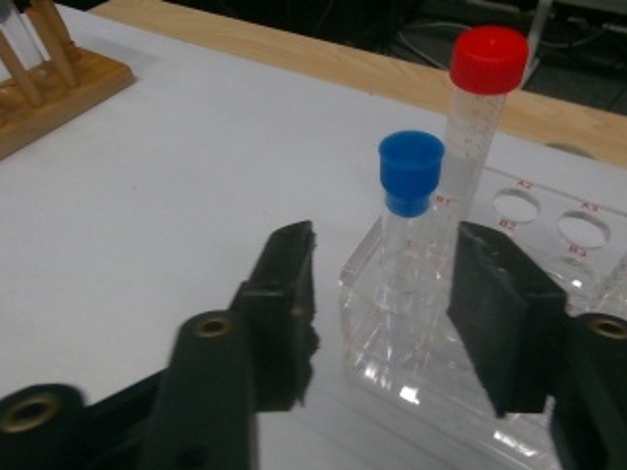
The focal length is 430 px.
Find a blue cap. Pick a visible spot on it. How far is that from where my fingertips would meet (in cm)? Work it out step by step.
Where the fingertips would meet: at (375, 259), depth ≈ 11.2 cm
Blue cap: at (410, 149), depth ≈ 10.7 cm
Ahead = object depth - fingertip depth = 10.7 - 11.2 = -0.5 cm
Right of the fingertips ≈ 0.8 cm
Down from the fingertips ≈ -2.8 cm
Total distance = √(ahead² + right² + down²) = √((-0.5)² + 0.8² + (-2.8)²) = 3.0 cm
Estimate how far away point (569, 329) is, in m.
0.069
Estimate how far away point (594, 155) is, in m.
0.312
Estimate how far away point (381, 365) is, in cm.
18.9
